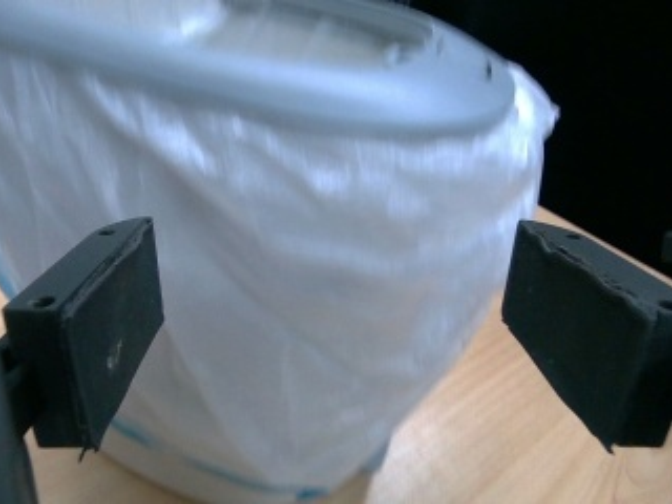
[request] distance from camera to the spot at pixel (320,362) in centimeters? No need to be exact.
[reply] 15
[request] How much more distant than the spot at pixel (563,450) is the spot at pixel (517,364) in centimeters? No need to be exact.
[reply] 6
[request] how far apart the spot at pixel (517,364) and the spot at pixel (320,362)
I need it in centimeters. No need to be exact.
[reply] 31
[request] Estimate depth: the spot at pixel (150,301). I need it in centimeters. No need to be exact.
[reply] 10
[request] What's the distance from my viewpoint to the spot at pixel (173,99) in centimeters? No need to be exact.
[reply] 11
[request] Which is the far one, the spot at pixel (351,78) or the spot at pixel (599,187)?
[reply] spot at pixel (599,187)
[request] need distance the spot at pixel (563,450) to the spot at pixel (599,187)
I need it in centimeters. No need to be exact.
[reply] 105
